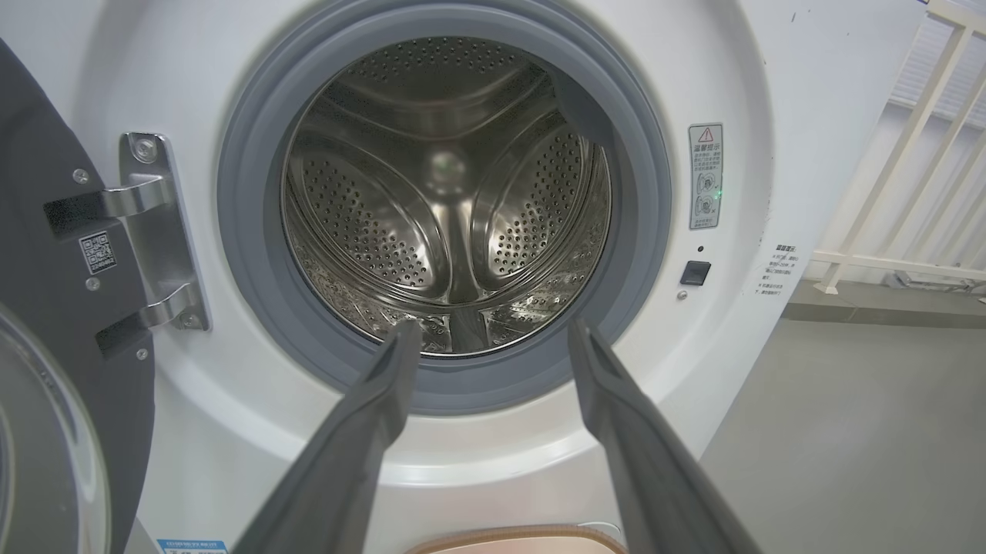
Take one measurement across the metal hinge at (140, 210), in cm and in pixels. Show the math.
True size ≈ 12.9 cm
Opposite edges: (123, 135), (166, 322)
Apparent size = √((166 - 123)² + (322 - 135)²) = 192 px
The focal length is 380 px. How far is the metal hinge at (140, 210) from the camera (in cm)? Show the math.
Distance = focal length × true size / apparent size = 380 × 12.9 / 192 = 25.5 cm
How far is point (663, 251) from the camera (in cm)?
32.7
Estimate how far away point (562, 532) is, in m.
0.46
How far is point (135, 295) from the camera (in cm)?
23.8
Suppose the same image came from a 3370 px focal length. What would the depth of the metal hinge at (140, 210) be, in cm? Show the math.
Distance = focal length × true size / apparent size = 3370 × 12.9 / 192 = 226.4 cm
